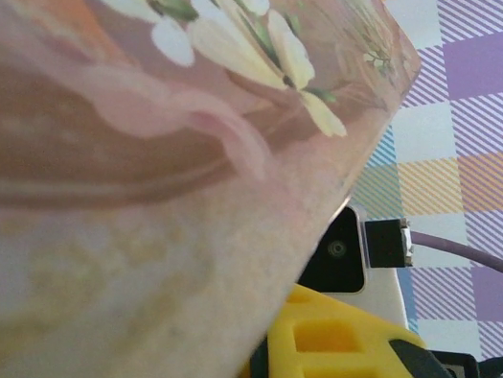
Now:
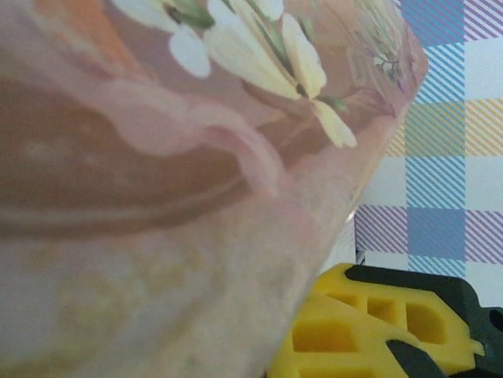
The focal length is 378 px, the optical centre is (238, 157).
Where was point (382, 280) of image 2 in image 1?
moved
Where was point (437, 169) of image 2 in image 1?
hidden
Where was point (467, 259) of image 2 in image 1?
[418, 317]
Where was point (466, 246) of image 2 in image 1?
[415, 304]
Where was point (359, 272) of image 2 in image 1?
moved
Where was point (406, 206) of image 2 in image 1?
hidden
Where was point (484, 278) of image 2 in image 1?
[436, 335]
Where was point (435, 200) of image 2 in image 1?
hidden
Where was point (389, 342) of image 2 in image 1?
on the gripper
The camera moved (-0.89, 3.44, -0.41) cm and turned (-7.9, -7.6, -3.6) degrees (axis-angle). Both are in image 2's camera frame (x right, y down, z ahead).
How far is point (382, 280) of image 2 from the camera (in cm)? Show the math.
In image 1: it moved, so can't triangulate
Depth ≈ 11.6 cm
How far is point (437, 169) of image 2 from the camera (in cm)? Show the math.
In image 1: hidden, so can't triangulate
Depth ≈ 61.4 cm
